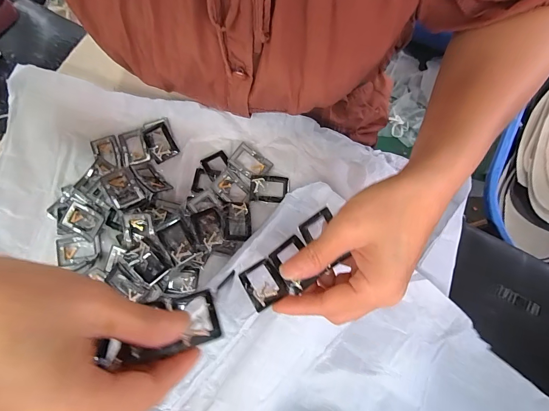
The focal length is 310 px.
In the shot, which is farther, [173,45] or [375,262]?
[173,45]

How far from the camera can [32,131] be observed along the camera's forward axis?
1.094 ft

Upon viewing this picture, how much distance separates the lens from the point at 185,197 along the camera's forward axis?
33.0 cm

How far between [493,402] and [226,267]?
28.5 centimetres

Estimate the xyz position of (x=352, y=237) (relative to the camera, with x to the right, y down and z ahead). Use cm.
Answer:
(5.0, 2.1, 19.7)

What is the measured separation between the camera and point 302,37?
0.212 meters

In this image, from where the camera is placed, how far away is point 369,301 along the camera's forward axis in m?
0.189

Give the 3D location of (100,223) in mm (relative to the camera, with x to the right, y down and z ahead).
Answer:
(-172, 17, 305)

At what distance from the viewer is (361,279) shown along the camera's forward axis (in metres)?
0.191

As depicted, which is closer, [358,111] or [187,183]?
[187,183]

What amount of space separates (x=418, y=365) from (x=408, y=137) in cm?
103.3

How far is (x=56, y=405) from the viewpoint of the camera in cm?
11.8

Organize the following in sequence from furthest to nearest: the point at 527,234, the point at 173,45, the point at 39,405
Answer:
the point at 527,234
the point at 173,45
the point at 39,405

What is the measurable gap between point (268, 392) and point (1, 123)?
0.448 m

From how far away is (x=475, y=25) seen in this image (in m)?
0.249

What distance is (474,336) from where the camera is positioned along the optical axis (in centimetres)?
30.0

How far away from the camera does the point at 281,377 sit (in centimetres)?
27.3

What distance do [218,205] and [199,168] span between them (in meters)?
0.055

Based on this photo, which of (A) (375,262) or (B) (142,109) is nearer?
(A) (375,262)

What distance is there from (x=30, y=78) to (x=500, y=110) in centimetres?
44.0

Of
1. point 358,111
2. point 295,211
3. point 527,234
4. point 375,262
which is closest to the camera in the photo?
point 375,262

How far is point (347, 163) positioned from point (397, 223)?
157mm

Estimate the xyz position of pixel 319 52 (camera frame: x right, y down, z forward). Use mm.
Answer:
(32, -110, 222)
